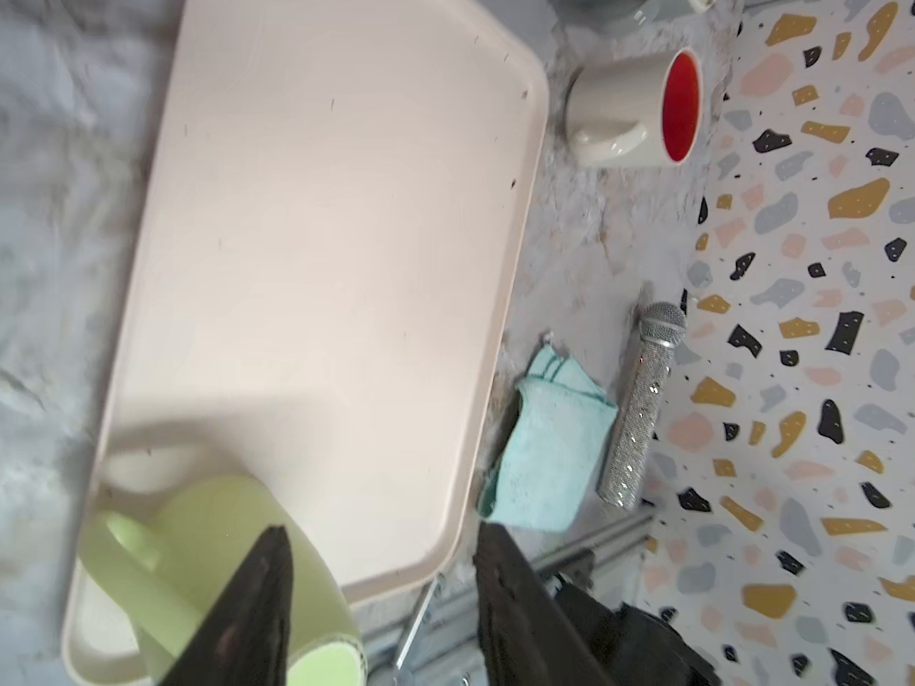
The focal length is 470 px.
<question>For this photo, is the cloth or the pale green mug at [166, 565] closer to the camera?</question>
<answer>The pale green mug.</answer>
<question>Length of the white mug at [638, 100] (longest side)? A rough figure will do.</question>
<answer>0.12m.</answer>
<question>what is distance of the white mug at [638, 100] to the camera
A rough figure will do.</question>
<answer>0.36m.</answer>
